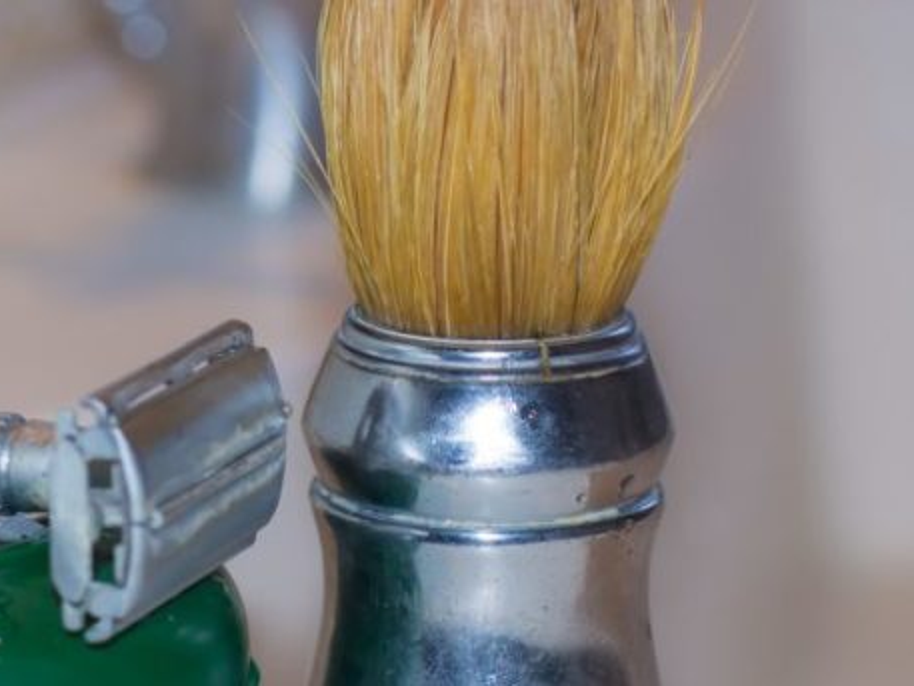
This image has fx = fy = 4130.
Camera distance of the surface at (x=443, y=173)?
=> Close to 46.3 centimetres.
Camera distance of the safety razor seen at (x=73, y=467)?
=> Close to 42.6 centimetres.
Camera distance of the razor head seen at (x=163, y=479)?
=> Close to 42.4 centimetres.
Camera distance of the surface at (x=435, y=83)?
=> Close to 46.3 centimetres.
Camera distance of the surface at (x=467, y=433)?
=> Close to 44.5 centimetres.
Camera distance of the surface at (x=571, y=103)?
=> Close to 46.1 centimetres.
